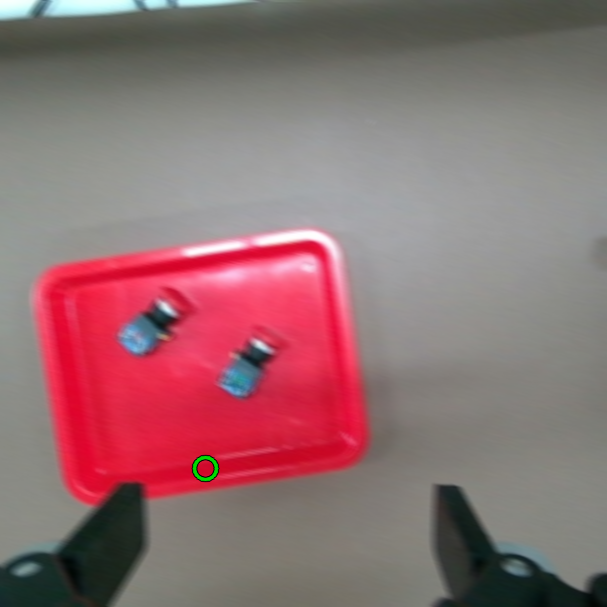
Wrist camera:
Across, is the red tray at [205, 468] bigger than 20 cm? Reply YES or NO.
YES

